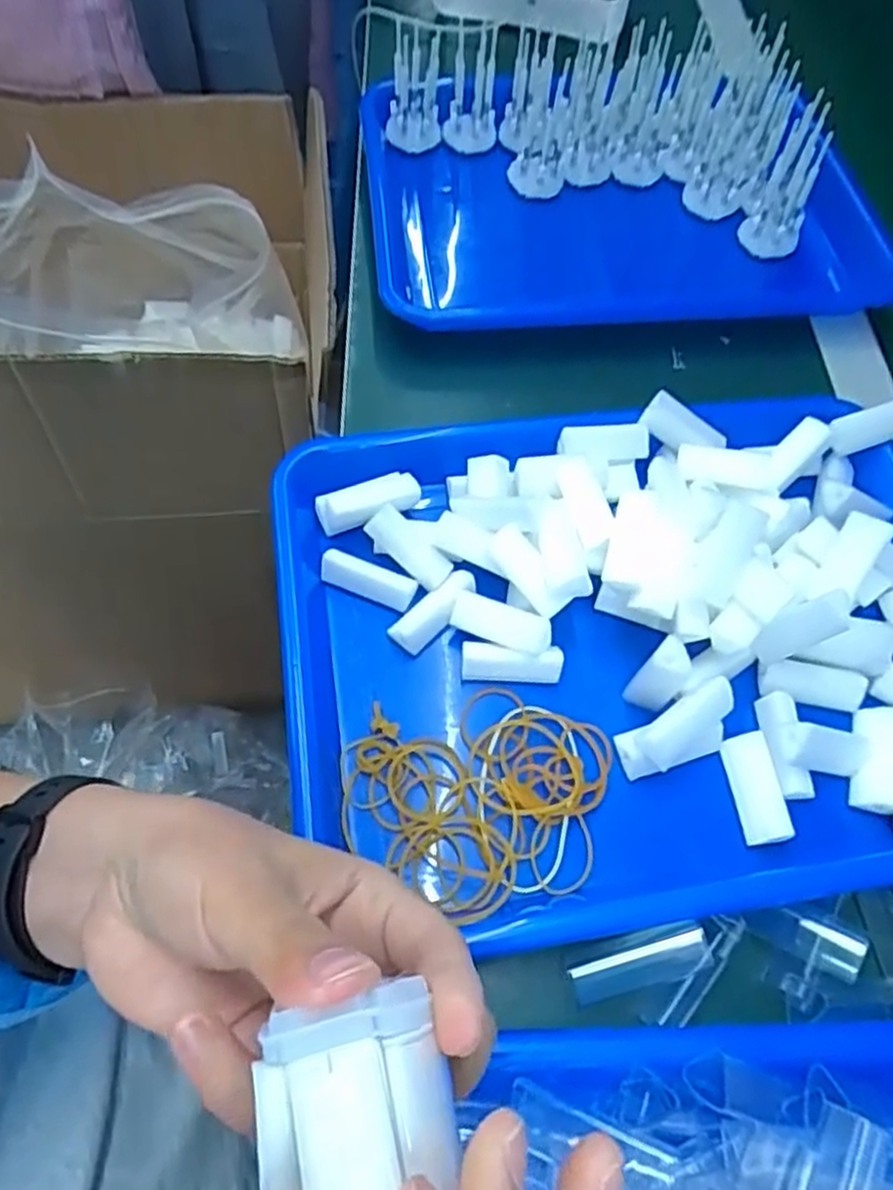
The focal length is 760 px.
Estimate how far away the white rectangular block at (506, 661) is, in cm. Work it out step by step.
Endpoints: (461, 661), (563, 666)
Real size ≈ 4.7 cm
Size in the image = √((563 − 461)² + (666 − 661)²) = 102 px
Distance = focal length × real size ÷ size in the image = 760 × 4.7 ÷ 102 = 35.0 cm
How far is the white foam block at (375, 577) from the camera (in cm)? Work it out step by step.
Endpoints: (321, 560), (414, 597)
Real size ≈ 4.8 cm
Size in the image = √((414 − 321)² + (597 − 560)²) = 100 px
Distance = focal length × real size ÷ size in the image = 760 × 4.8 ÷ 100 = 36.5 cm
